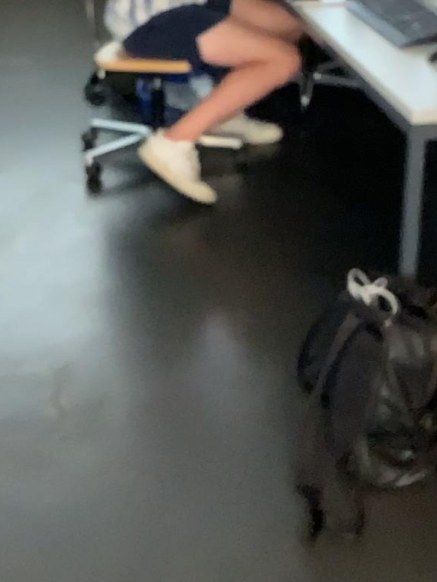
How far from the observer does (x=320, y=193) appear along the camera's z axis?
398cm

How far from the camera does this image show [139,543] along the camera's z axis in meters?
2.42

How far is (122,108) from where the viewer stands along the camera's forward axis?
4104 mm

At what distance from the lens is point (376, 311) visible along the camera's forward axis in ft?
8.17

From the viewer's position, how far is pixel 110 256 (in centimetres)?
356

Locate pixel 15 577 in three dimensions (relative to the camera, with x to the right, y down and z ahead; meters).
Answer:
(-0.38, 0.53, 2.32)

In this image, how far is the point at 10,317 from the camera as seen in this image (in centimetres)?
322

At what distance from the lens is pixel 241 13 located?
13.1ft

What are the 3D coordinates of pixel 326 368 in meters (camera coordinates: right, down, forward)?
(0.23, 0.16, 2.59)

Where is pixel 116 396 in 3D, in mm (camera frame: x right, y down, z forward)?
(-238, 246, 2885)

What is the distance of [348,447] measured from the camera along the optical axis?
252 centimetres

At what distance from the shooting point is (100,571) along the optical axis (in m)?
2.34
